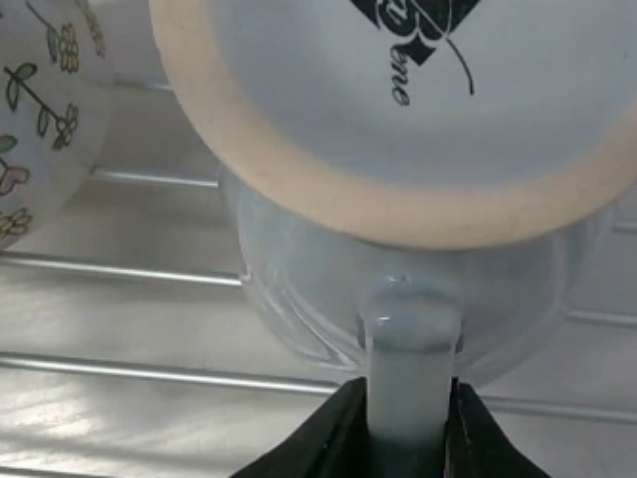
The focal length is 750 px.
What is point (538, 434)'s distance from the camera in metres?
0.210

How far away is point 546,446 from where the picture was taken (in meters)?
0.209

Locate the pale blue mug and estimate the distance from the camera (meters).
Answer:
[427, 29], 0.094 meters

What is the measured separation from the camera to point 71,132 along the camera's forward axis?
17.6 centimetres

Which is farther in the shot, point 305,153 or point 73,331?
point 73,331

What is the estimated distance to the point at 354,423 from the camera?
0.122 metres

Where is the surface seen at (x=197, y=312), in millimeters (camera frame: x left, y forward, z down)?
(35, 226, 22)

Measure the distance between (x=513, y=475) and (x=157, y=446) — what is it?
0.484 ft

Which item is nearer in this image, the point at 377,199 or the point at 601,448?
the point at 377,199

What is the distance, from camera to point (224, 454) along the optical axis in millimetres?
217

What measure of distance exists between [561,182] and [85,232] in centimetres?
17.9

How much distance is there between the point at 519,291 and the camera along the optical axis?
0.114 metres

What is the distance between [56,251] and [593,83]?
0.603 feet

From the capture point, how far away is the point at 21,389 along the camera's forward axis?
0.226 metres

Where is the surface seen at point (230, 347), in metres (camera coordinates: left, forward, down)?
(0.025, 0.223, 0.032)

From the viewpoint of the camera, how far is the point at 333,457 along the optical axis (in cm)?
10.9

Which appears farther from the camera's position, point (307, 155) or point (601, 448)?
point (601, 448)
